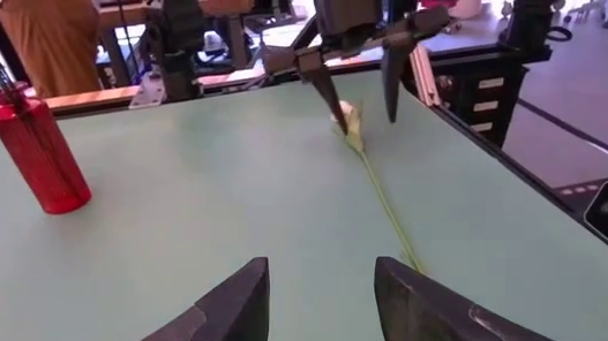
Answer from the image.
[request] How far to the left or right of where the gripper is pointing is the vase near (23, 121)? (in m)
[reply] Left 0.261 m
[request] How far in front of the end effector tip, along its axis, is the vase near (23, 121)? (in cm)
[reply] 26.0 cm
